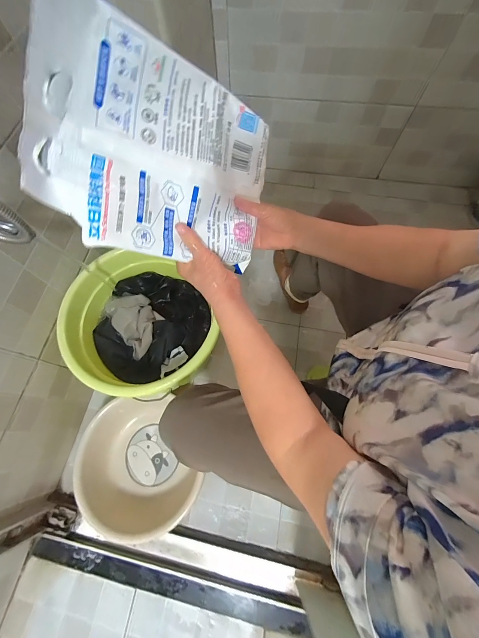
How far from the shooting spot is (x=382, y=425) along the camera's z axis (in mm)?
274

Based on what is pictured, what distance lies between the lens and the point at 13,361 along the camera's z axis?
0.551 m

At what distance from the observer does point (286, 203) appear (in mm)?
1136

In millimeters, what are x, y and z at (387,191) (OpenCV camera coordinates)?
(642, -569, 1213)

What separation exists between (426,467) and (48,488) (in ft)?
2.870

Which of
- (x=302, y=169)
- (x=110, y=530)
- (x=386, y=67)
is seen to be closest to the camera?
(x=110, y=530)

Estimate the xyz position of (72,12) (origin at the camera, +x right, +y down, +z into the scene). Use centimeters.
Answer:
(-16.7, -30.9, 24.6)

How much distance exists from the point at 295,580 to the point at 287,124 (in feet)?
4.338

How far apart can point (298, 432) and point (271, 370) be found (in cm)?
7.1

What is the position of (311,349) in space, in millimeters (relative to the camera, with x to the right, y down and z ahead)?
(222, 86, 910)

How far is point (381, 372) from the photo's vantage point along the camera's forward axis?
31.6cm

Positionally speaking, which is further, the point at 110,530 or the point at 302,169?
the point at 302,169

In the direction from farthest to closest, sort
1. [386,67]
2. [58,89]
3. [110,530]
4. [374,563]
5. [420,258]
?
[386,67] > [110,530] > [420,258] > [58,89] > [374,563]

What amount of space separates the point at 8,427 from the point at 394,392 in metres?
0.694

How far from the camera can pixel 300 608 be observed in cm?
68.7

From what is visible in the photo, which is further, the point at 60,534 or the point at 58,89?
the point at 60,534

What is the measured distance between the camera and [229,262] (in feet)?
1.452

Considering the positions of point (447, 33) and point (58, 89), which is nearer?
point (58, 89)

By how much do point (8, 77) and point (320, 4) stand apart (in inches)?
30.95

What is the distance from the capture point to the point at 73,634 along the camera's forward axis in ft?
2.311

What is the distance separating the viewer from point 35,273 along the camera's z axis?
55.7 cm

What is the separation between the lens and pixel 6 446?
23.32 inches

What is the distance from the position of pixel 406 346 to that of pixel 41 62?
1.532 ft
